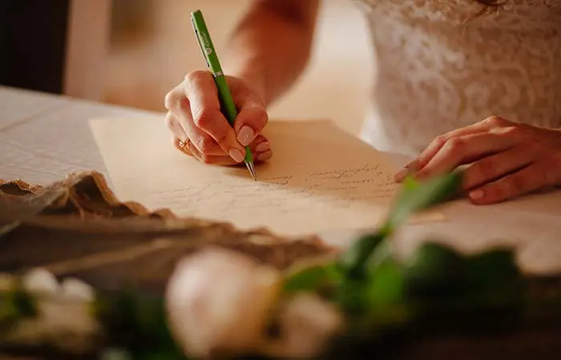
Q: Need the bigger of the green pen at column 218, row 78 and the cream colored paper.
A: cream colored paper
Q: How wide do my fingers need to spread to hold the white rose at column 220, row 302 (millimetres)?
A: 56
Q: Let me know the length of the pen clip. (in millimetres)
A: 41
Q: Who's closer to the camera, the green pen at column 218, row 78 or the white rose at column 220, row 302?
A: white rose
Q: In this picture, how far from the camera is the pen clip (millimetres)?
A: 789
